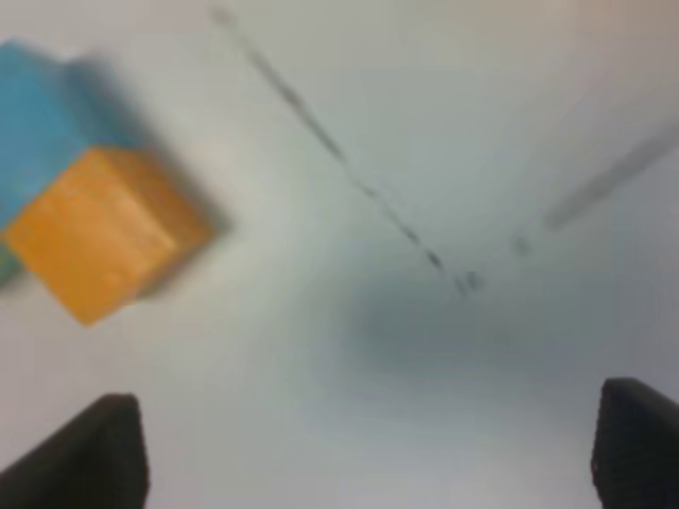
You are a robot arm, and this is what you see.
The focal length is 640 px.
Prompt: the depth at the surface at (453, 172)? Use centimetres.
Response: about 21.7 cm

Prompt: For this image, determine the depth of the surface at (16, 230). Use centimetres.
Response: about 20.3 cm

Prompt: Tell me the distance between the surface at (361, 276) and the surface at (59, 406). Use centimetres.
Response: about 11.7 cm

